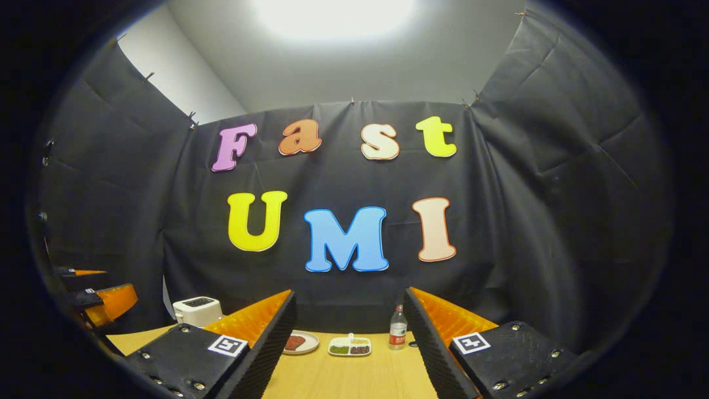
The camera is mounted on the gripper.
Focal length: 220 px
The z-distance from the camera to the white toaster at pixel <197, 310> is 526 mm.
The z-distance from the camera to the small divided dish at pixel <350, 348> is 603 mm.
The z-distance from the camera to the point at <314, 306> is 793 mm.
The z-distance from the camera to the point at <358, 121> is 1071 mm.
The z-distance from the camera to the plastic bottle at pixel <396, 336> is 585 mm.
